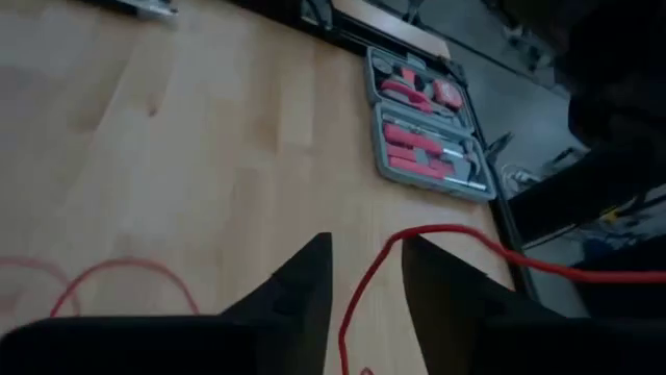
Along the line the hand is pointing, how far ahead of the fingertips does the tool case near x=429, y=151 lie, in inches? The fingertips would come level with the tool case near x=429, y=151 after a forward move of 15.3 inches.
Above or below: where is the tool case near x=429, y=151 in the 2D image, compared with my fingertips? The tool case near x=429, y=151 appears above the fingertips in the 2D image.
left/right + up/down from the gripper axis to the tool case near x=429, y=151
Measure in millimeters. Aligning the claw with the tool case near x=429, y=151 in gripper coordinates takes 125 millimeters to the right and 66 millimeters down.
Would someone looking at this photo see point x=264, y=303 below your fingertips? Yes.
